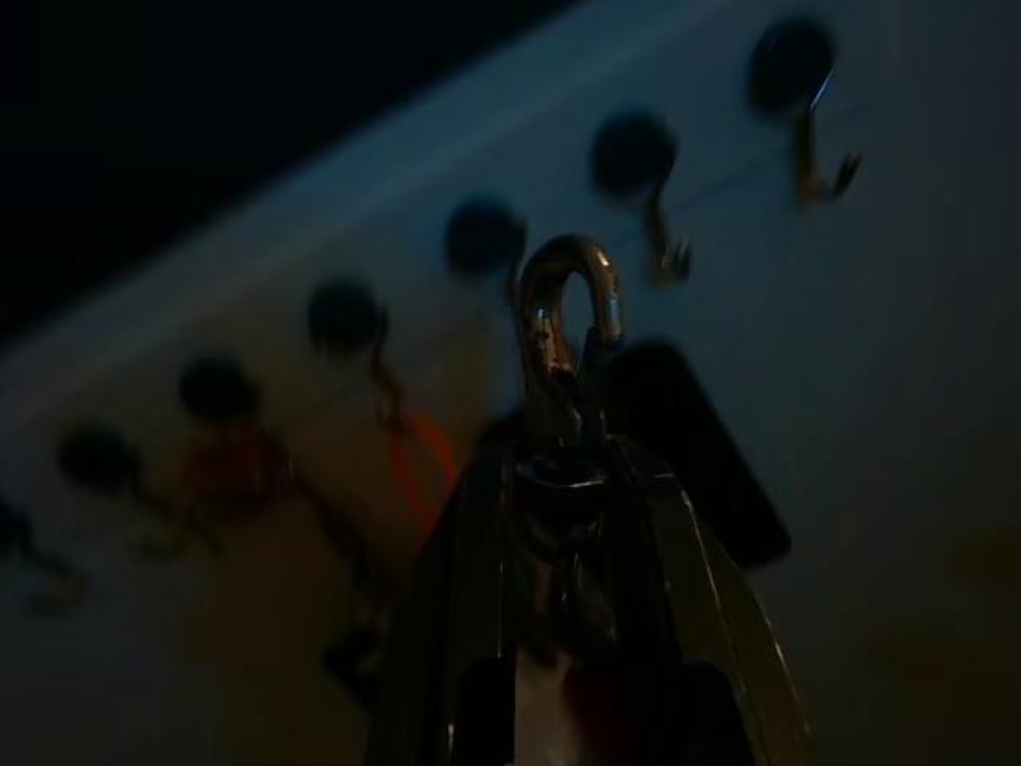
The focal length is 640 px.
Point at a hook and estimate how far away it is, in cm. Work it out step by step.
Location: (562, 402)
Edges: (571, 235), (571, 449)
Apparent size = 449 - 235 = 214 px
Real size ≈ 3.4 cm
Depth = focal length * real size / apparent size = 640 * 3.4 / 214 = 10.2 cm
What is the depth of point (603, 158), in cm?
15.8
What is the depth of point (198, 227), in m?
0.156
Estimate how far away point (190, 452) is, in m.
0.179
